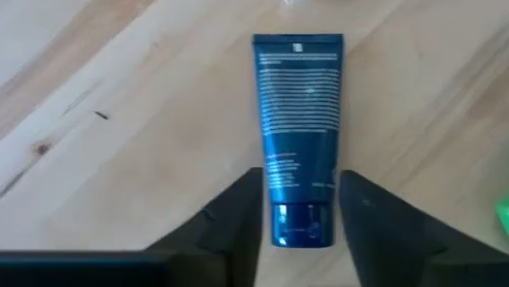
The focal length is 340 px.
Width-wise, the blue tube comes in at 3cm.
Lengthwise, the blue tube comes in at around 9cm.
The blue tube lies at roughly 14cm from the camera.
